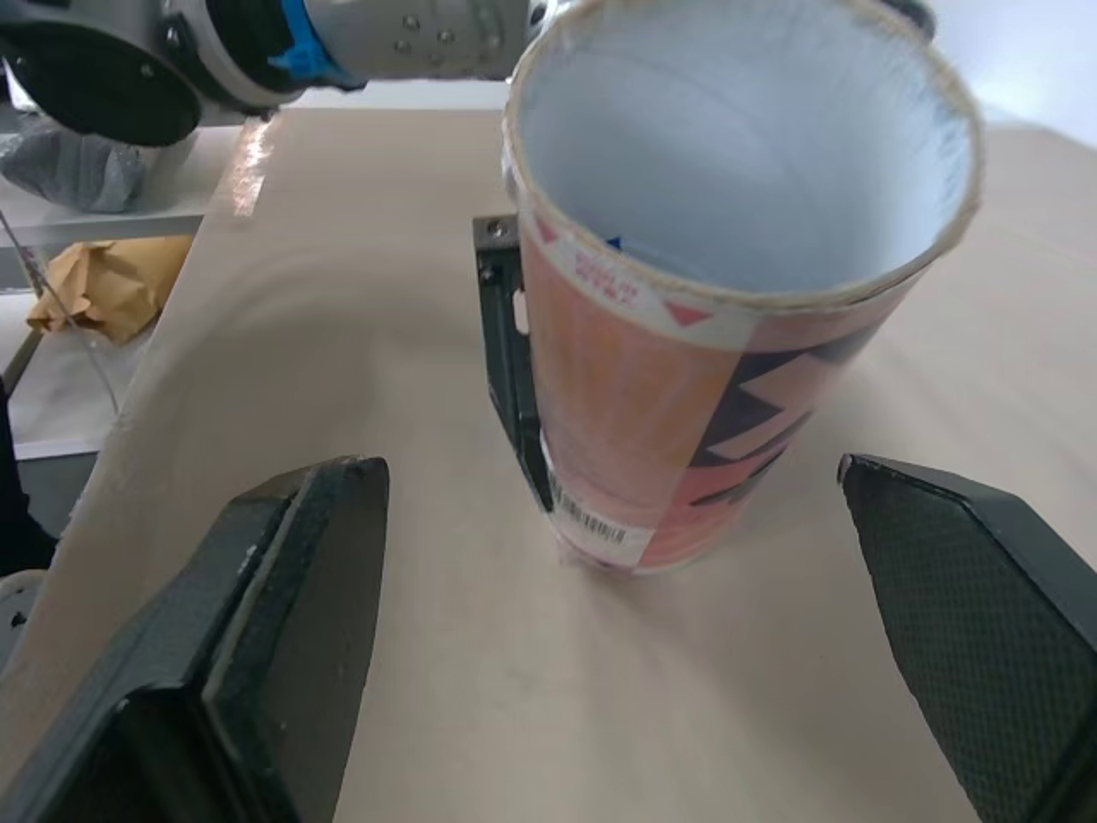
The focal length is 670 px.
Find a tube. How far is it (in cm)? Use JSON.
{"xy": [719, 309], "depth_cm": 9.3}
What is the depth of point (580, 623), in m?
0.20
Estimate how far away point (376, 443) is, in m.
0.24
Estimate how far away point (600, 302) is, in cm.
10.3
